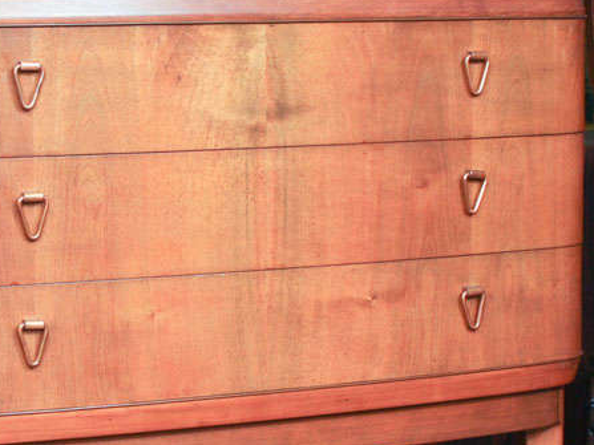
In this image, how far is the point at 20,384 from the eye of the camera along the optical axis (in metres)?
1.79

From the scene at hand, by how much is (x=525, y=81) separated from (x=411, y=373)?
16.6 inches

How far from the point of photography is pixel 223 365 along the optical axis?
6.22ft

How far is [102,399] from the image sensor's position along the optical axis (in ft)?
6.02

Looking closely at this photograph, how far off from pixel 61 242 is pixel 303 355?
1.16 feet

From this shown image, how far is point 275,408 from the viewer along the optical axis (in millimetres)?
1927

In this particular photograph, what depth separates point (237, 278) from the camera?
6.22ft

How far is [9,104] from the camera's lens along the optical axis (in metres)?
1.76

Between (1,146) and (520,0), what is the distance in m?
0.73

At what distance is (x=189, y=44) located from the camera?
1839mm

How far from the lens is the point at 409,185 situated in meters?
2.00

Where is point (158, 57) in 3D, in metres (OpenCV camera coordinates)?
(-0.17, -0.20, 1.83)

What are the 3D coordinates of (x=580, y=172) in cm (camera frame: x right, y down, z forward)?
(39, -7, 214)

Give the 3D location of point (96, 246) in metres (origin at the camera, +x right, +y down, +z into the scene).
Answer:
(-0.24, 0.03, 1.82)

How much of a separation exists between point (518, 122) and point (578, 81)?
0.12m

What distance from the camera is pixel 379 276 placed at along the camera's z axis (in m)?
1.99

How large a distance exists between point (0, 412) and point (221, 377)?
0.92ft

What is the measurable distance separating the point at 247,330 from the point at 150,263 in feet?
0.51
